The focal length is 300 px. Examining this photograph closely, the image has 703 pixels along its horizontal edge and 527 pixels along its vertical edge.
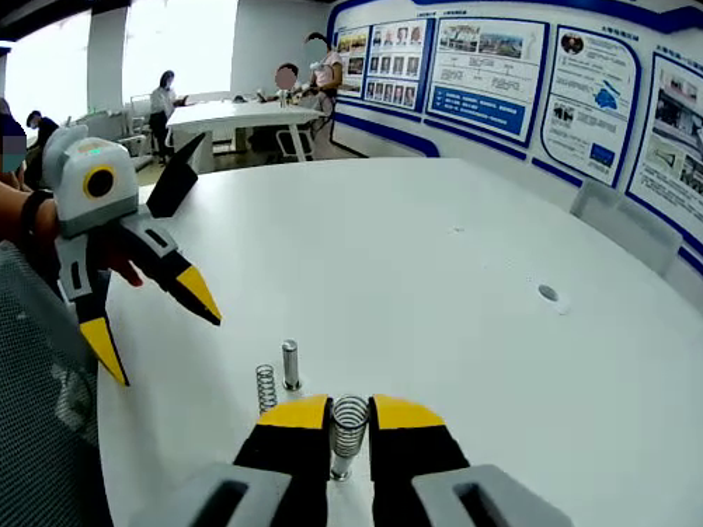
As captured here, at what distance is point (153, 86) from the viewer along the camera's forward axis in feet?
9.669

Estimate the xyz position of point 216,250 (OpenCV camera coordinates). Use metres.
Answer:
(-0.198, -0.019, 0.404)

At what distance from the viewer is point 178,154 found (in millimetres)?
460

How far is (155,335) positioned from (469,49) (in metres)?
2.906

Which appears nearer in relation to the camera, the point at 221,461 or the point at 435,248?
the point at 221,461

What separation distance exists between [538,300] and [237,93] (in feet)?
15.409

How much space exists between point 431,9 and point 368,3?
1263 millimetres

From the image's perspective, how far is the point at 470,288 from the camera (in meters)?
0.393

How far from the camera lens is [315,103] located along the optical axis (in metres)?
2.364

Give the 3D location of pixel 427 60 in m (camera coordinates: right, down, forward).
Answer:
(0.773, -2.062, 2.429)

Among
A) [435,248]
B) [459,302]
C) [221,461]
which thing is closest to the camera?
[221,461]

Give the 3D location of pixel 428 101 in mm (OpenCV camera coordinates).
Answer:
(786, -1646, 2617)

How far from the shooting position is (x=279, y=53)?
11.984 feet

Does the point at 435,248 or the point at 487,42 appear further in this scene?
the point at 487,42

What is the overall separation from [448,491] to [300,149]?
7.602 feet

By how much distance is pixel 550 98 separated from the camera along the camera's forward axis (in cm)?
153.7

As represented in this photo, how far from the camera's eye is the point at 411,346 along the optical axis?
0.298 m

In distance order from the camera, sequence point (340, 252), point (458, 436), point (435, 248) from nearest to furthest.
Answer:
1. point (458, 436)
2. point (340, 252)
3. point (435, 248)

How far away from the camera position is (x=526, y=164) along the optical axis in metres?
1.926

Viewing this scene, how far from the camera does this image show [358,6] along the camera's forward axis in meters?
2.975

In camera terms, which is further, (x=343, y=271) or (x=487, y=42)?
(x=487, y=42)

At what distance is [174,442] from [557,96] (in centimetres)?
247.3

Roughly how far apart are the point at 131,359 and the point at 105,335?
12.1 centimetres
